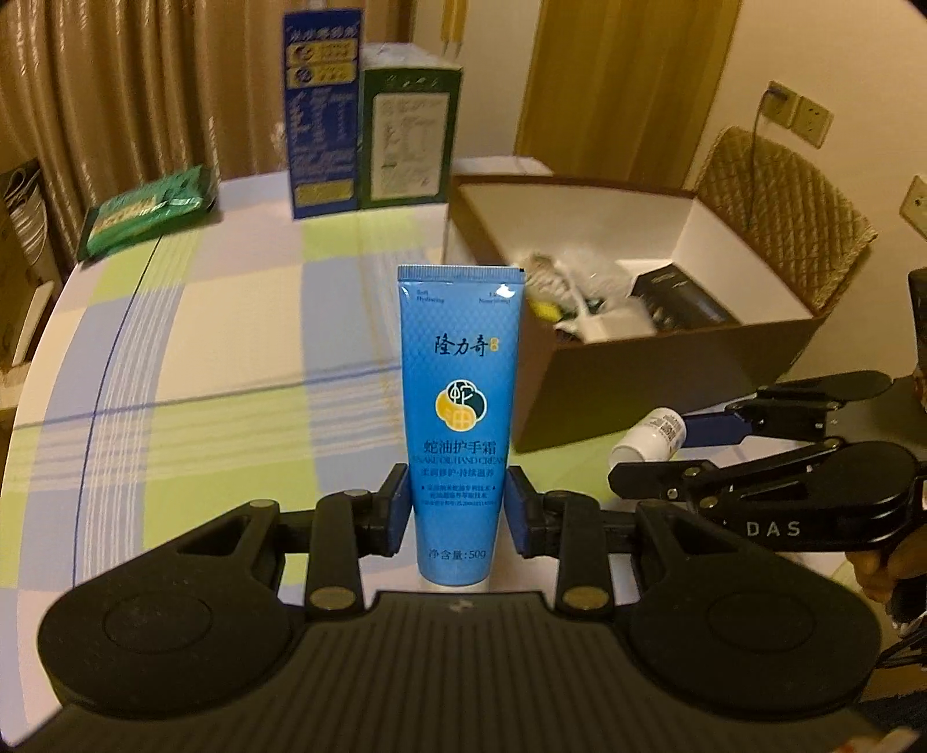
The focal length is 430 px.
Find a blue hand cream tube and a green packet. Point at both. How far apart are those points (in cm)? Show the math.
Blue hand cream tube: at (461, 406), depth ~ 12.8 cm
Green packet: at (145, 212), depth ~ 43.6 cm
Difference in the image plane ~ 47.6 cm
Depth difference = 43.6 - 12.8 = 30.8 cm
Straight-line distance = sqrt(difference in the image plane**2 + depth difference**2) = sqrt(47.6**2 + 30.8**2) = 56.7 cm
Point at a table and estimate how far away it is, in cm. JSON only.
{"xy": [232, 325], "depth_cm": 38.5}
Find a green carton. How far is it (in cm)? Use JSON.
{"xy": [409, 134], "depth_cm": 48.2}
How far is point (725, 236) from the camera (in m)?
0.442
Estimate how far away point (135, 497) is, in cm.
25.5
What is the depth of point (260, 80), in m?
1.061
